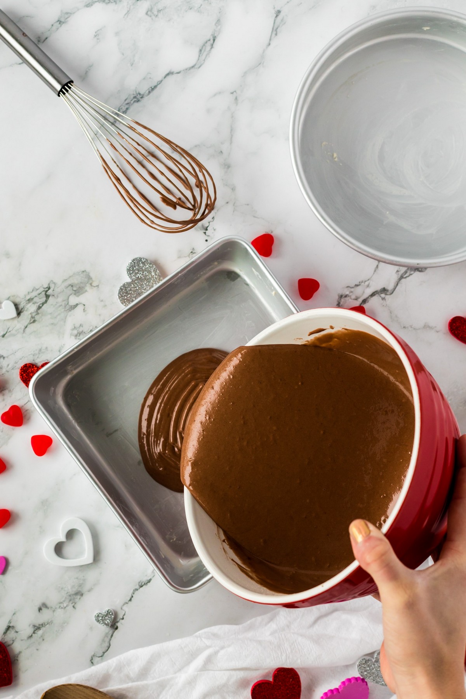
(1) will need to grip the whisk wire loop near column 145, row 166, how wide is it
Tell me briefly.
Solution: Close to 7 centimetres.
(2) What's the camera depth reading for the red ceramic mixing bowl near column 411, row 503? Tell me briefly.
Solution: 47 centimetres, roughly.
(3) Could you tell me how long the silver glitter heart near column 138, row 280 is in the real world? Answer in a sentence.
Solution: It measures roughly 5 centimetres.
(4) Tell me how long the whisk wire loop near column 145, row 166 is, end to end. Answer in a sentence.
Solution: It measures roughly 17 centimetres.
